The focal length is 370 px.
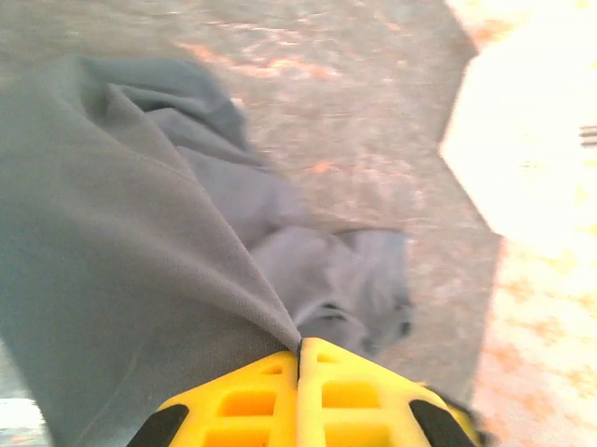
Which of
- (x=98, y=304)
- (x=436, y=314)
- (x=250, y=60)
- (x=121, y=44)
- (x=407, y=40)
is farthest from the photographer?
(x=436, y=314)

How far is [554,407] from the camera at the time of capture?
670 millimetres

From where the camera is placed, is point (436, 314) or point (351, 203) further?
point (436, 314)

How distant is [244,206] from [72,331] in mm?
159

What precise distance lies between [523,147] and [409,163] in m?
0.404

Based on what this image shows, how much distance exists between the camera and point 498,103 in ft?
2.233

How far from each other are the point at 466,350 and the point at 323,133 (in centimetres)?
53.4

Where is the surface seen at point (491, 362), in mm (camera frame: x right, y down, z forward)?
(413, 290, 762)

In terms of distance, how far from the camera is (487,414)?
73.6 cm

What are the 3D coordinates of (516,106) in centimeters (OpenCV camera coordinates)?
(41.3, -21.9, 67.5)

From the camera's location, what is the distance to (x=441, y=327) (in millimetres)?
614

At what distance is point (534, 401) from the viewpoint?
0.692 metres

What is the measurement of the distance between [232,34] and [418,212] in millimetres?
356

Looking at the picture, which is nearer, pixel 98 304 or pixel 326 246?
pixel 98 304

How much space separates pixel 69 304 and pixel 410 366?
1.646 feet

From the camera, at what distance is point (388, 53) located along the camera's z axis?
46.6cm

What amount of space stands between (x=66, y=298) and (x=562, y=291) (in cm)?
84.2

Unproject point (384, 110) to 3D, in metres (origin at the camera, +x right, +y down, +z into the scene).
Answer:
(0.116, -0.146, 0.468)

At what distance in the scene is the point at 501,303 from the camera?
786mm

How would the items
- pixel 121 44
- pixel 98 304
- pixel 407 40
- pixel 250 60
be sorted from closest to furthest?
pixel 98 304 → pixel 121 44 → pixel 250 60 → pixel 407 40

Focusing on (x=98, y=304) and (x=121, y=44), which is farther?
(x=121, y=44)

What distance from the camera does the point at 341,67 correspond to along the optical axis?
0.411 m

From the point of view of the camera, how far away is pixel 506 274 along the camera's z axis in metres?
0.798
